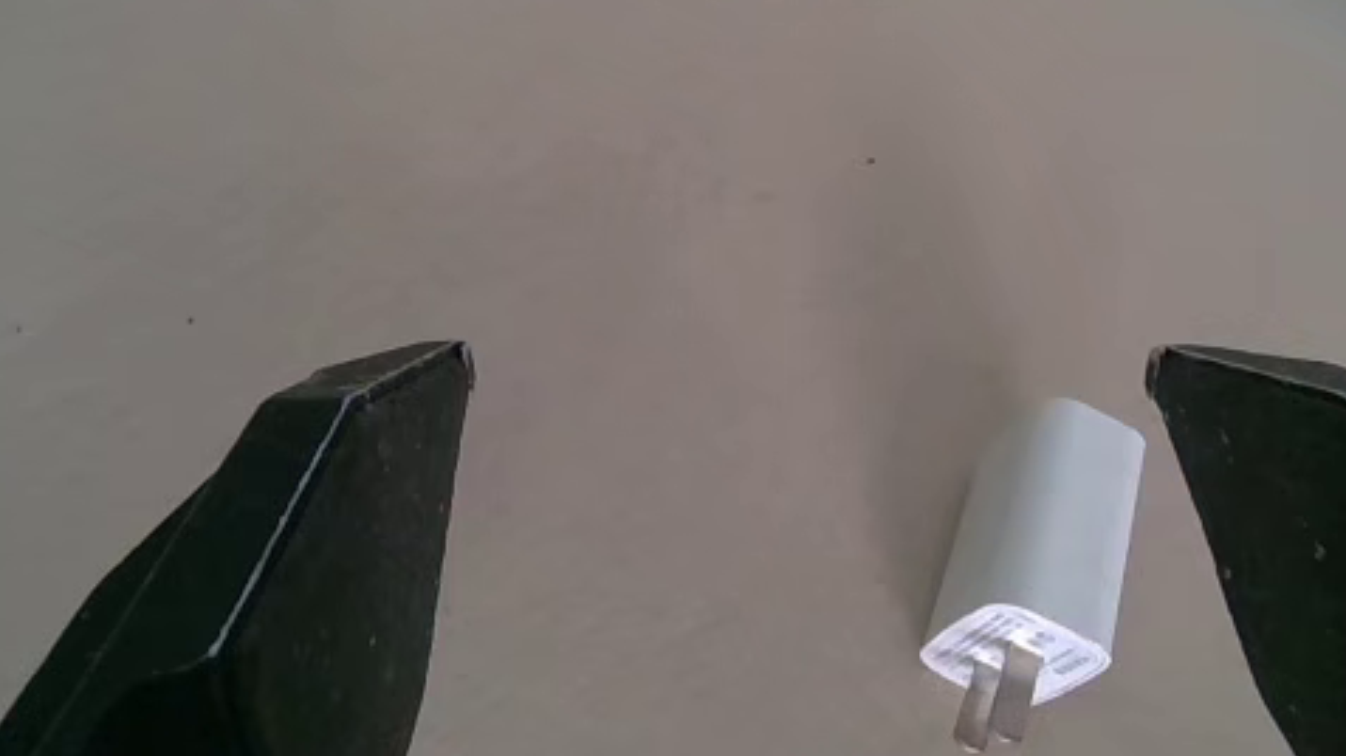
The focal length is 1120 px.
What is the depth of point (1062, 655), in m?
0.196
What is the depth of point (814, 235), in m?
0.271
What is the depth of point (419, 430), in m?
0.088
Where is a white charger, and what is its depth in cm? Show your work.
Location: (1031, 590)
Edges: (993, 735), (1089, 407)
Span in the image = sqrt((1089 - 993)^2 + (735 - 407)^2) = 342 px
Physical span: about 6.6 cm
Distance from the camera = focal length * physical span / span in the image = 1120 * 6.6 / 342 = 21.6 cm
